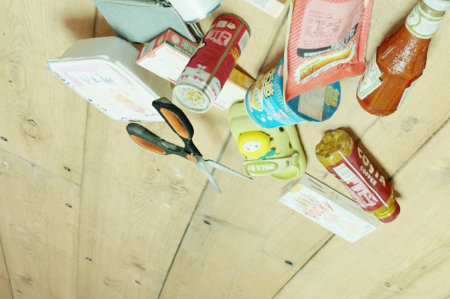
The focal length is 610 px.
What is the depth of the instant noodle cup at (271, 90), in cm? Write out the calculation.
Edge pixels: (244, 97), (340, 97)
Actual span ≈ 12.8 cm
Span in the image = 340 − 244 = 96 px
Depth = focal length × actual span ÷ span in the image = 610 × 12.8 ÷ 96 = 81.3 cm
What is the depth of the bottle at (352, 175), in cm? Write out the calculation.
Edge pixels: (324, 134), (395, 218)
Actual span ≈ 16.6 cm
Span in the image = √((395 − 324)² + (218 − 134)²) = 110 px
Depth = focal length × actual span ÷ span in the image = 610 × 16.6 ÷ 110 = 92.1 cm
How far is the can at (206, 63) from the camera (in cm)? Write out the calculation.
Edge pixels: (241, 18), (185, 109)
Actual span ≈ 13.5 cm
Span in the image = √((241 − 185)² + (109 − 18)²) = 107 px
Depth = focal length × actual span ÷ span in the image = 610 × 13.5 ÷ 107 = 77.0 cm
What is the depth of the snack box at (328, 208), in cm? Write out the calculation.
Edge pixels: (288, 184), (370, 233)
Actual span ≈ 16.3 cm
Span in the image = √((370 − 288)² + (233 − 184)²) = 96 px
Depth = focal length × actual span ÷ span in the image = 610 × 16.3 ÷ 96 = 103.6 cm
